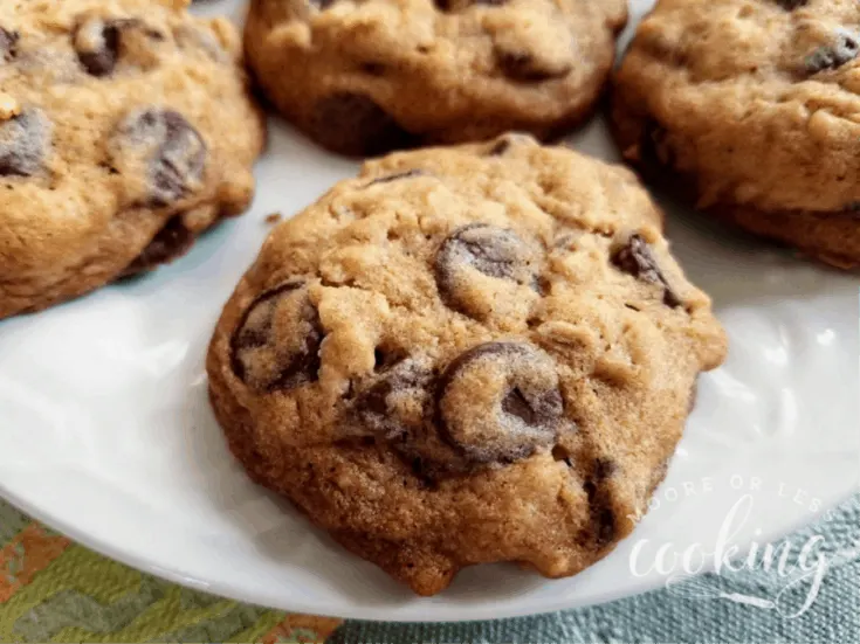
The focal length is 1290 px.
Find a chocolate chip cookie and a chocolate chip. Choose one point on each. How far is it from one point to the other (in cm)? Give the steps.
Chocolate chip cookie: pixel (467, 360), depth ≈ 14.2 cm
Chocolate chip: pixel (500, 402), depth ≈ 14.1 cm
Gap in the image plane ≈ 0.6 cm
Depth gap = 14.2 - 14.1 = 0.1 cm
Total distance = √(gap in the image plane² + depth gap²) = √(0.6² + 0.1²) = 0.6 cm
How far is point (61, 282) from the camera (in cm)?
15.9
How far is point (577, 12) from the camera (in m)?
0.177
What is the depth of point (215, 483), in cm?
15.2
